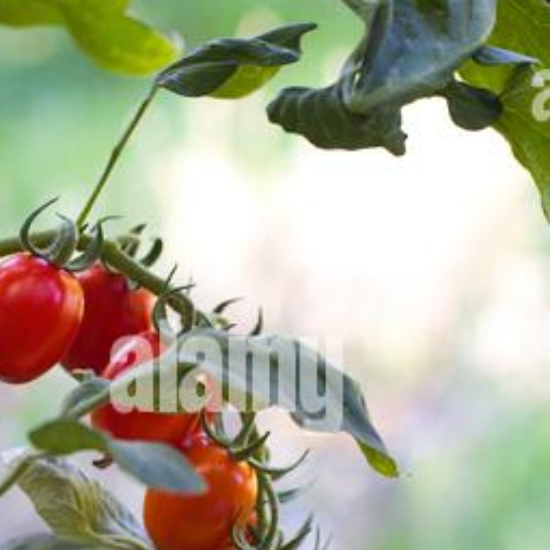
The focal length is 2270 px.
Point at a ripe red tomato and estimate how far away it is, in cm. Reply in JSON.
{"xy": [201, 510], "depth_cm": 63.2}
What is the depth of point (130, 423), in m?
0.629
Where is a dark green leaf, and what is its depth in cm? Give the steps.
Pixel: (272, 382)
Opposite edges: (169, 350), (393, 460)
Apparent size = √((393 - 169)² + (460 - 350)²) = 250 px
True size ≈ 6.2 cm
Distance from the camera = focal length × true size / apparent size = 2270 × 6.2 / 250 = 56.3 cm
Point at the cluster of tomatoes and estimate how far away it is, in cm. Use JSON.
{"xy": [175, 525], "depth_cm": 63.8}
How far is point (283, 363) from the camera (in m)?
0.561
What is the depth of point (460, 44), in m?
0.569
